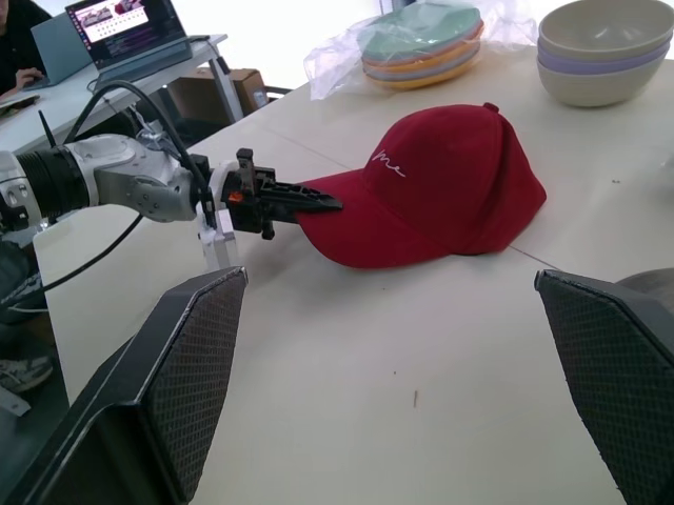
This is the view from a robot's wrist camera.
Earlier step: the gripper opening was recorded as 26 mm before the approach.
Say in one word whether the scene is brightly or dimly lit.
Bright
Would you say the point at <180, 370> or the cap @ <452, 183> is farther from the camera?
cap @ <452, 183>
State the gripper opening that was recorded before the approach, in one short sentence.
The recorded gripper opening was 26 mm.
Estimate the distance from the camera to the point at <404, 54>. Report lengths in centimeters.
62.9
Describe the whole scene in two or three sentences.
A robot arm reaches in from the left and its black gripper is at the brim of a red cap lying on a white table. Stacked bowls and a plastic bag holding colourful stacked dishes sit at the back of the table, and two dark gripper fingers frame the bottom corners. In the upper left, a person sits at another table with laptops.
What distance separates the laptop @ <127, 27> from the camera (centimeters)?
136.7
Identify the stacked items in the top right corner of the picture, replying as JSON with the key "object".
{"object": "bowls"}
